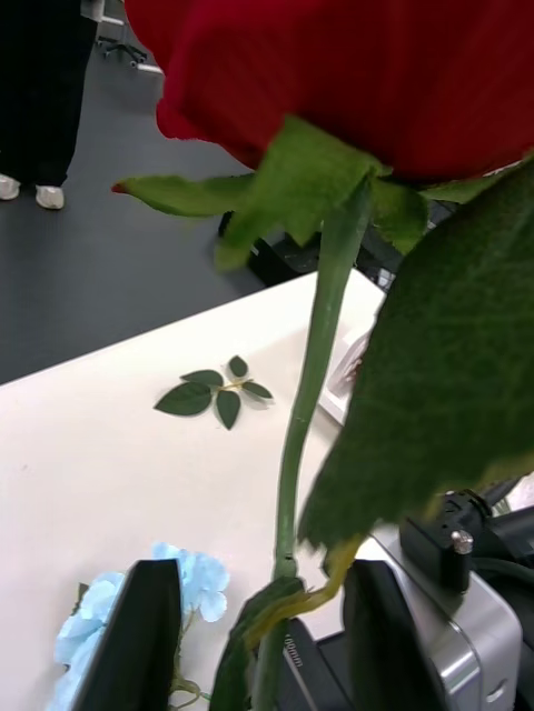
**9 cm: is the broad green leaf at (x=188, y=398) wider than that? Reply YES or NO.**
NO

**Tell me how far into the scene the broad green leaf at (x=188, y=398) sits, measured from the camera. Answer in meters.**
0.556

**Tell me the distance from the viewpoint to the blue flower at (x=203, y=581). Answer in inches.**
14.0

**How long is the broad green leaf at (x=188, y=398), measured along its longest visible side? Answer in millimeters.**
62

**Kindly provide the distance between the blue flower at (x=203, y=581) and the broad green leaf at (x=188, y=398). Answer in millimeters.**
243

